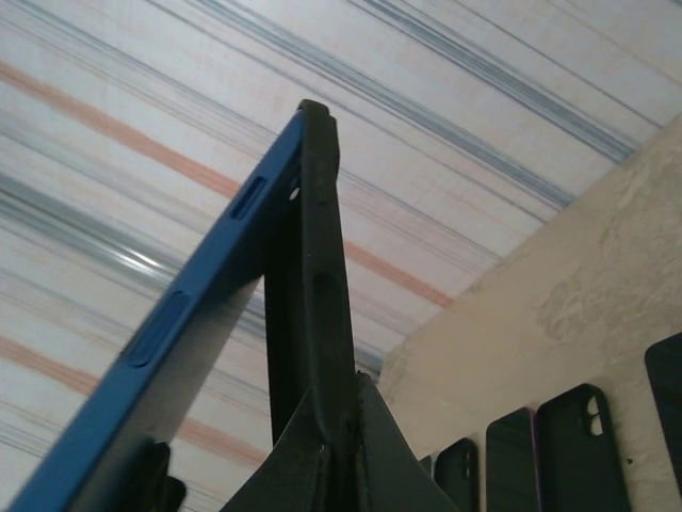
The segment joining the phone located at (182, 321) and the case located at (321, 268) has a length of 0.042 m.
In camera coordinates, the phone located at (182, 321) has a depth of 0.108 m.
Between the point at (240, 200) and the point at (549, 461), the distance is 0.371 m.
